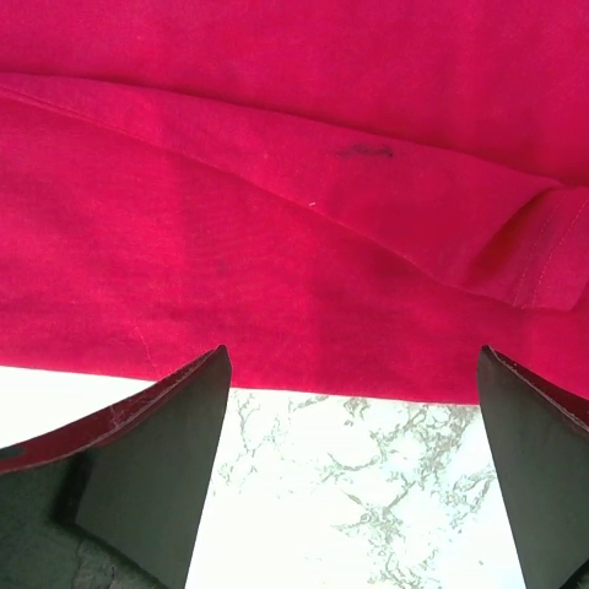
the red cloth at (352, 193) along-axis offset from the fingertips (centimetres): 7
